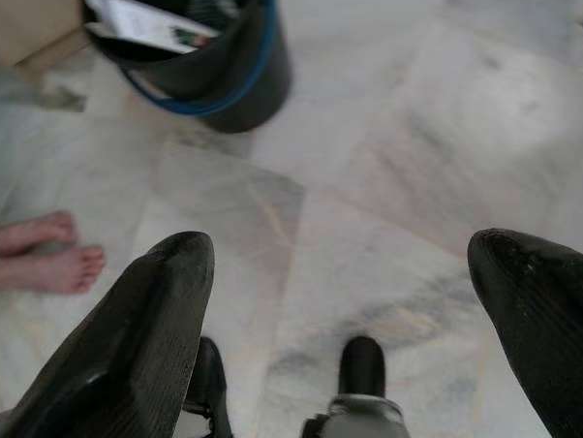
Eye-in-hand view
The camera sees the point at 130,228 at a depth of 0.798 m.
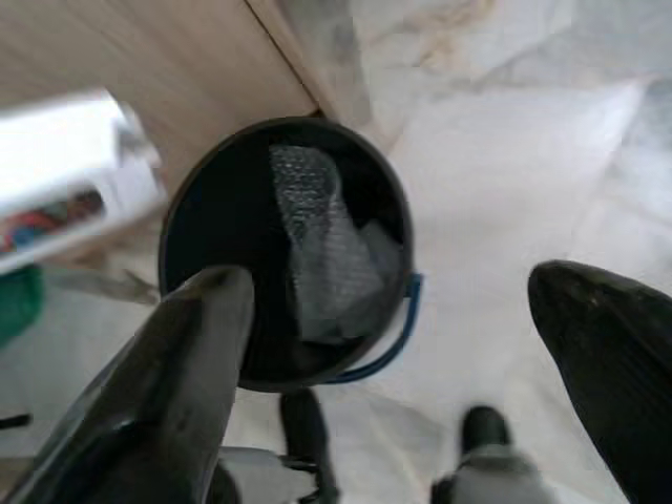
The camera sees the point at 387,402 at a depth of 0.635 m.
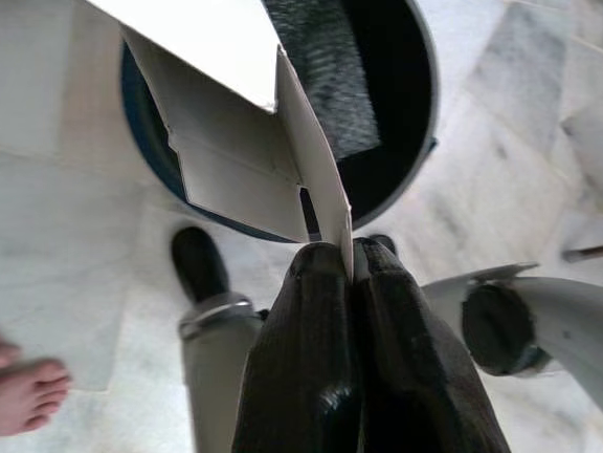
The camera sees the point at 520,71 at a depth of 0.780 m.
